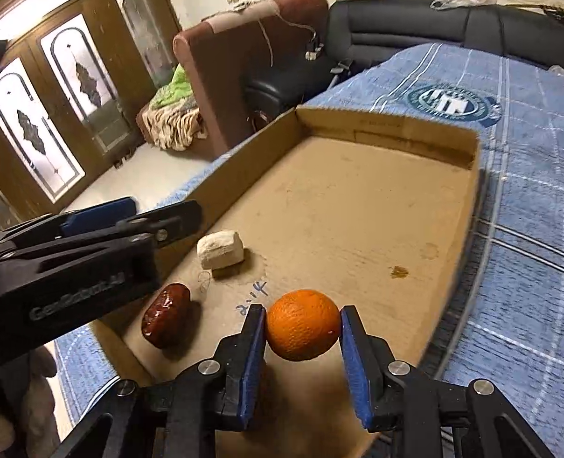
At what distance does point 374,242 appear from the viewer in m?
0.197

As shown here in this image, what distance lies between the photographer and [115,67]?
7.805 ft

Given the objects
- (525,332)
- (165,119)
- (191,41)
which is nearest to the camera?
(525,332)

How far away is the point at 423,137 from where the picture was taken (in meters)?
0.235

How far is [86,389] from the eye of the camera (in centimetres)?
16.0

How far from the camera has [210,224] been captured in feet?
0.849

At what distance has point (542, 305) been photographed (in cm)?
12.4

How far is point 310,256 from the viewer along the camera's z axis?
8.03 inches

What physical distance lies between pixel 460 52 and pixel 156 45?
3.312 metres

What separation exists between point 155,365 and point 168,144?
7.399 ft

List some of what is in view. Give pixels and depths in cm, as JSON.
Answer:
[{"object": "round orange tangerine", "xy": [303, 323], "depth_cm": 10.3}]

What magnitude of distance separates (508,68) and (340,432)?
0.646m

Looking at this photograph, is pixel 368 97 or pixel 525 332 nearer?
pixel 525 332

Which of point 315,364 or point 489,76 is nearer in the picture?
point 315,364

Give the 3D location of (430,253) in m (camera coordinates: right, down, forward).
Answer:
(0.102, 0.016, 0.178)

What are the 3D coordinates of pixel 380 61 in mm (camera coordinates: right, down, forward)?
(461, -817, 1156)

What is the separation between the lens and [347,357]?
0.093m

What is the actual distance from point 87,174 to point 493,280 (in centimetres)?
343.4
